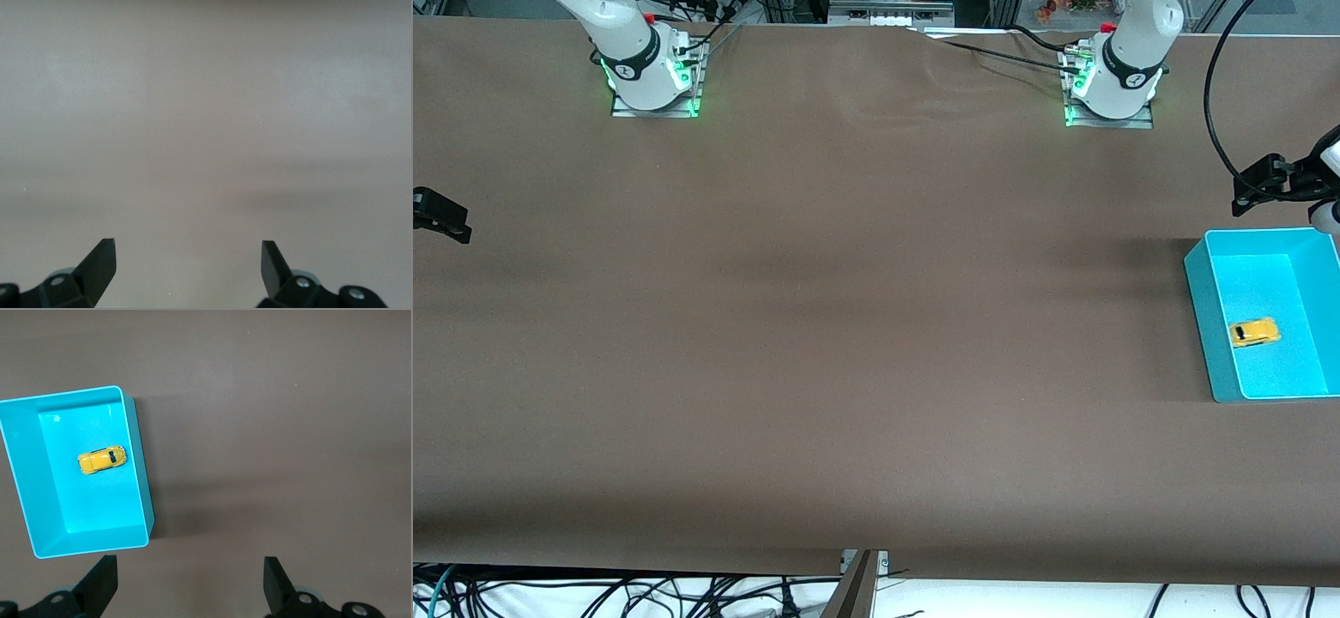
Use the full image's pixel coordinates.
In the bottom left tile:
Question: What's your best estimate of how long the car located at (102, 459) is? I need it in centimetres.
Answer: 10.2

Question: The car located at (102, 459) width? I need it in centimetres.
Answer: 4.2

Question: From the camera, how far is the bin located at (144, 496)? I need it in centimetres.
Answer: 53.1

